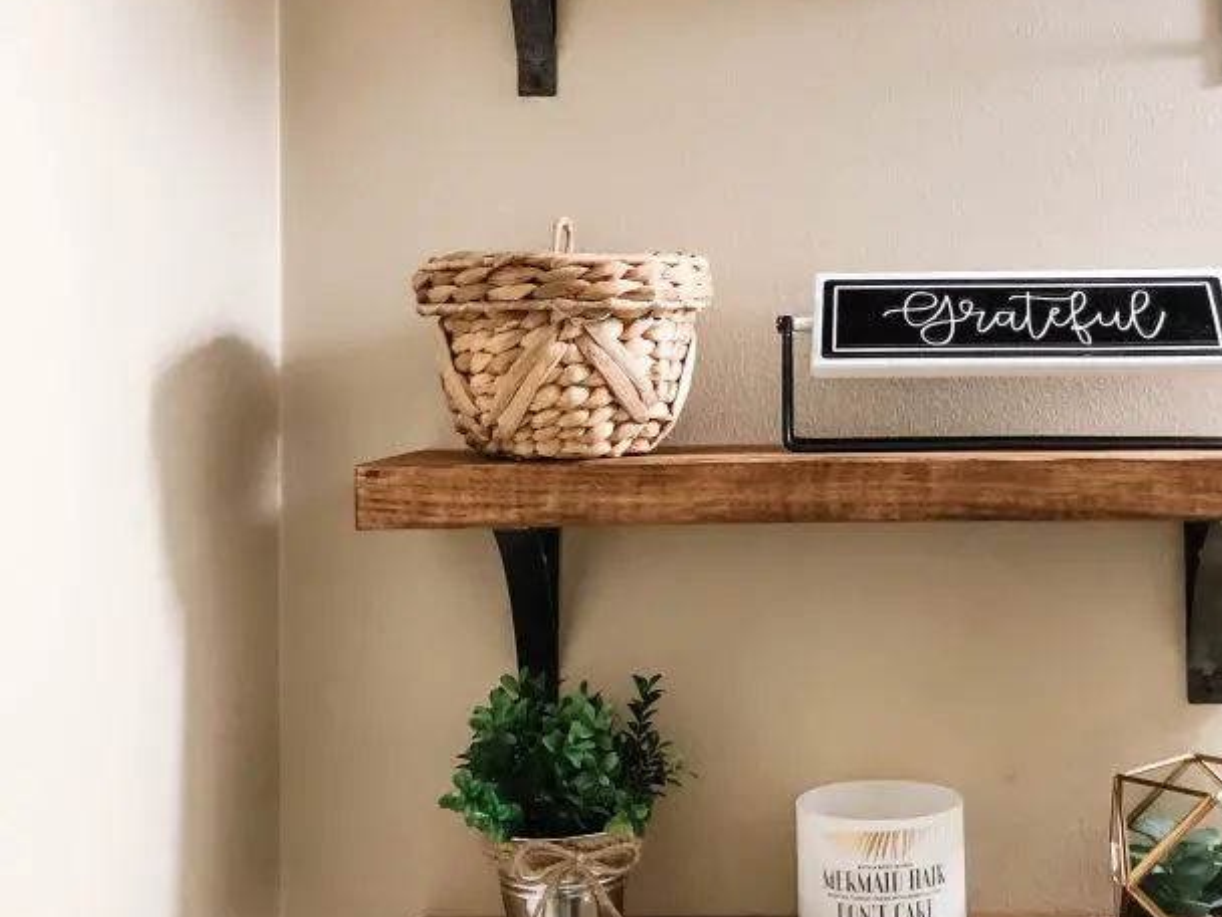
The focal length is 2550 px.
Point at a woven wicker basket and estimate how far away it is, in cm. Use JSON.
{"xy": [563, 348], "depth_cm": 139.4}
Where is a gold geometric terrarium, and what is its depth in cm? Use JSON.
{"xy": [1208, 861], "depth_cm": 143.7}
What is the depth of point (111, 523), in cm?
137.3
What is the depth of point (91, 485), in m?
1.351
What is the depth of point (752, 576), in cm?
156.4
